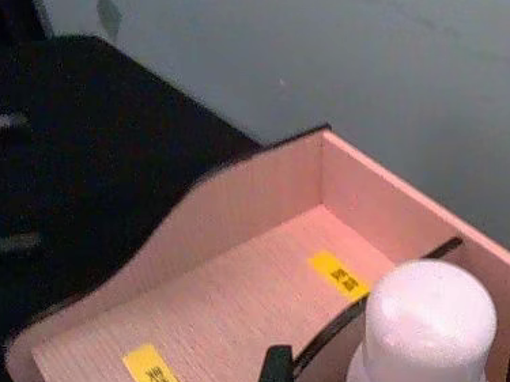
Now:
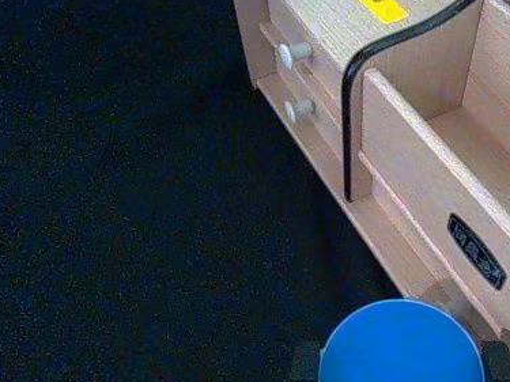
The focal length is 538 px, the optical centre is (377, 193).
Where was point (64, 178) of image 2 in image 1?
out of view
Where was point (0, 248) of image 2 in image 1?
out of view
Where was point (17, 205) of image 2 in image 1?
out of view
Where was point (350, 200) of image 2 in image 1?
out of view
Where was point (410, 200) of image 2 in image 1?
out of view
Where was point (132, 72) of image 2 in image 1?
out of view
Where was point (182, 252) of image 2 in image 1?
out of view
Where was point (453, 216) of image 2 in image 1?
out of view
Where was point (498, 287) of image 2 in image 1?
out of view
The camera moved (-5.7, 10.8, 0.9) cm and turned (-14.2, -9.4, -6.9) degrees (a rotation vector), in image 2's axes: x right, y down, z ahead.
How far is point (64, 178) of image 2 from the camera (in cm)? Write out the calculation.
Same point in image 1: out of view, so can't triangulate
Depth by eye ≈ 27.7 cm
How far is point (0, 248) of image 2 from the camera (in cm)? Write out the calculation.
Same point in image 1: out of view, so can't triangulate
Depth by eye ≈ 25.2 cm
